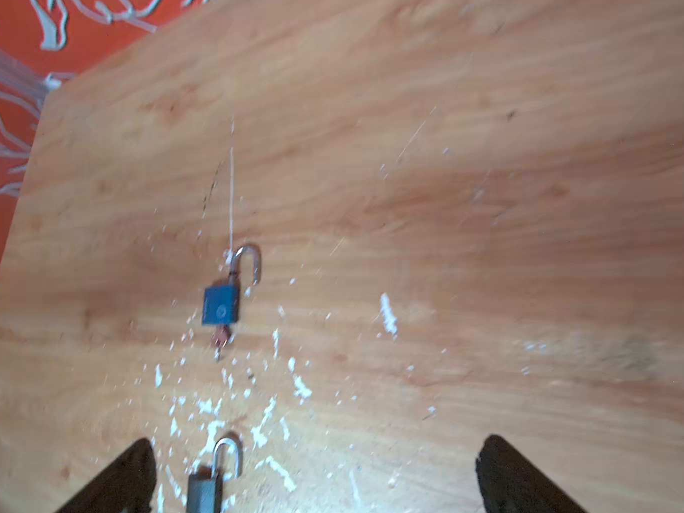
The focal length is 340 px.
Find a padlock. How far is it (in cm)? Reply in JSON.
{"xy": [205, 483], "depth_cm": 28.4}
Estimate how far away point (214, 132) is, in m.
0.403
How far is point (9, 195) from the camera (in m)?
0.678
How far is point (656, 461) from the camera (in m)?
0.171
